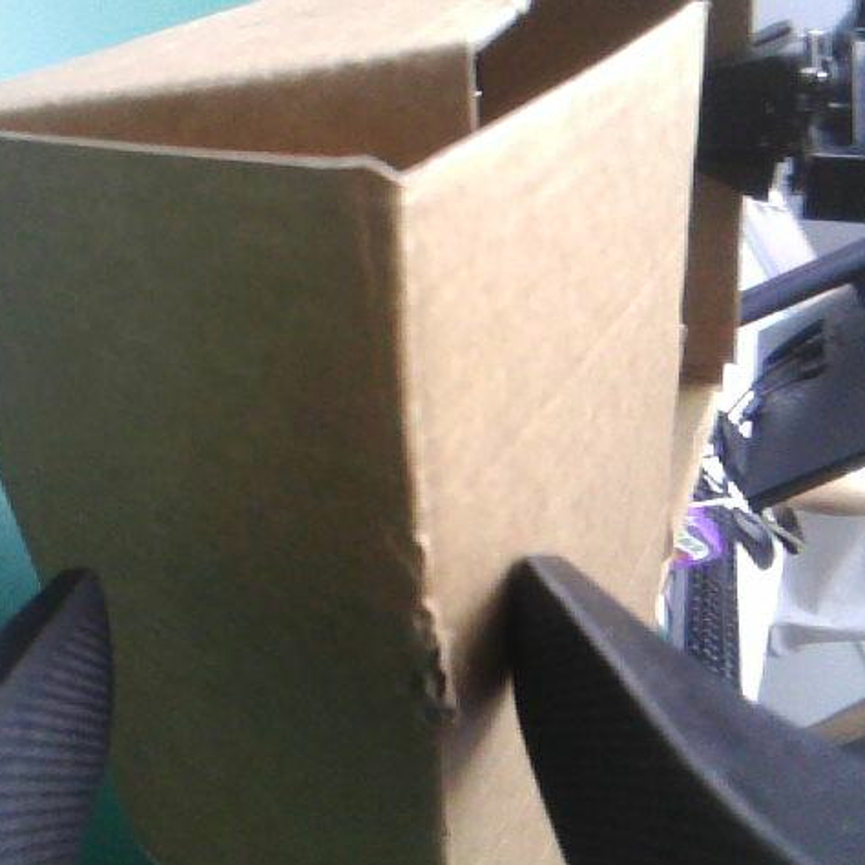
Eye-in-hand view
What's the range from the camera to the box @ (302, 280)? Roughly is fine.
9 centimeters.

